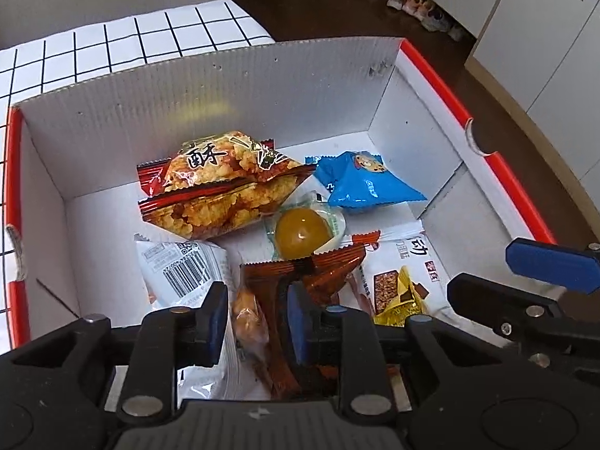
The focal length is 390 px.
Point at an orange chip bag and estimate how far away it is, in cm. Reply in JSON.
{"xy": [225, 181], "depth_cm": 21.9}
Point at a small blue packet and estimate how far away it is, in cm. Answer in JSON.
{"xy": [358, 181], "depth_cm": 25.9}
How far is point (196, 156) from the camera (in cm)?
22.8
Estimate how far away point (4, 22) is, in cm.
86.7
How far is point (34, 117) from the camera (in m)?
0.207
